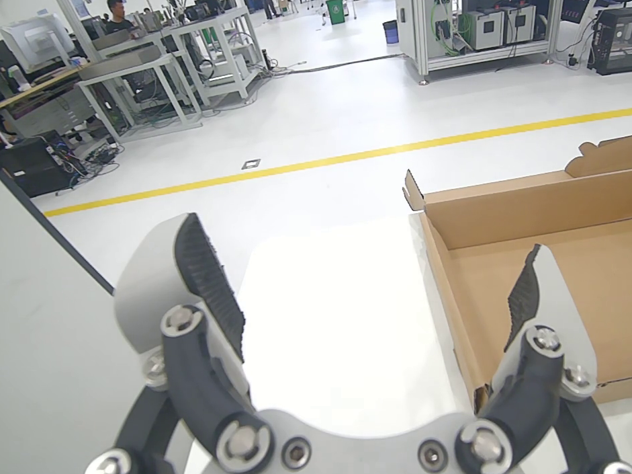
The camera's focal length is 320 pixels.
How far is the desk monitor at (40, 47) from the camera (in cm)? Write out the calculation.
Actual size ~ 43.8 cm
Endpoints: (31, 18), (45, 64)
Size in the image = sqrt((45 - 31)**2 + (64 - 18)**2) = 48 px
Depth = focal length * actual size / size in the image = 320 * 43.8 / 48 = 292.0 cm
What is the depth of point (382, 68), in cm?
341.4
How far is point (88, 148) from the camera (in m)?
3.15
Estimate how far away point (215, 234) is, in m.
1.74
